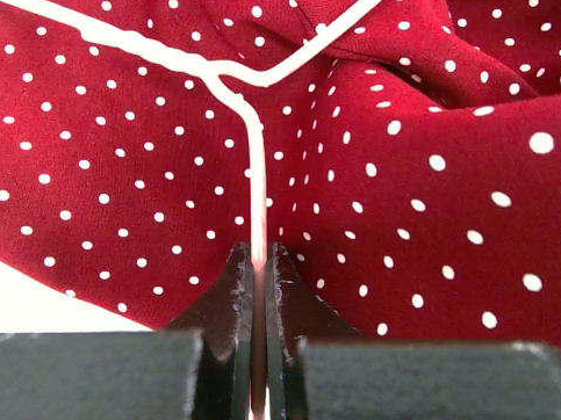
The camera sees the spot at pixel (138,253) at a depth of 16cm.
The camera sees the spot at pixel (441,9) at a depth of 15cm.
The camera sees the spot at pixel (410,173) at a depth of 11cm.
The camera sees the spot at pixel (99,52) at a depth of 16cm.
